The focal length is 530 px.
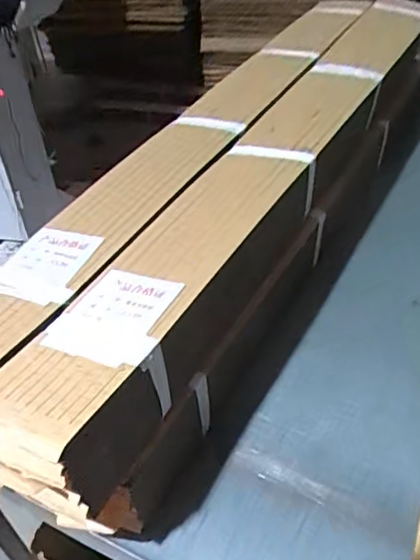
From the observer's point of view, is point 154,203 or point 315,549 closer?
point 315,549

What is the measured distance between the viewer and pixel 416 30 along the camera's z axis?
98.9 centimetres

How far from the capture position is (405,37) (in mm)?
975

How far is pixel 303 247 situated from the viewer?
0.64 meters

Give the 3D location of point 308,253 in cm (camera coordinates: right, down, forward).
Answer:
(11.5, -2.9, 65.6)

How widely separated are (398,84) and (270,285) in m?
0.51

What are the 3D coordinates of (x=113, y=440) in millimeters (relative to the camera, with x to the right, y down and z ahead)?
(-70, 117, 372)

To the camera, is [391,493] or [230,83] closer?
[391,493]

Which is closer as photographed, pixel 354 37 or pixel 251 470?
pixel 251 470

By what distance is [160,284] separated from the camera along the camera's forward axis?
462 mm

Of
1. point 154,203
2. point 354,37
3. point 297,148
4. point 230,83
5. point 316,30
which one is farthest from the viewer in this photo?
point 316,30

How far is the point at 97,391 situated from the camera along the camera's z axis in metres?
0.36

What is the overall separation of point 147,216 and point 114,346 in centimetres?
19.8

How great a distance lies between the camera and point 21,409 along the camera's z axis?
0.35 m

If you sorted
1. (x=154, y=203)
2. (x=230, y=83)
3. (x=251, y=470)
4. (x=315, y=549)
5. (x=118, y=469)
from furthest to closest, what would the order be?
(x=230, y=83)
(x=154, y=203)
(x=251, y=470)
(x=315, y=549)
(x=118, y=469)

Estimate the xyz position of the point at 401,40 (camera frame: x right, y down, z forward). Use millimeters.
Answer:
(312, -389, 977)

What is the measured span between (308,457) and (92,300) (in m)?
0.25

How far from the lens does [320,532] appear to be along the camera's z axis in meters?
0.45

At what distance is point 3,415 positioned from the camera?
348 mm

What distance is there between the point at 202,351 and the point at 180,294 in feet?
0.21

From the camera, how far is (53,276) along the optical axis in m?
0.49

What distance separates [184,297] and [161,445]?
0.13 meters

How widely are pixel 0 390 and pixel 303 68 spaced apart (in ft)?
2.25
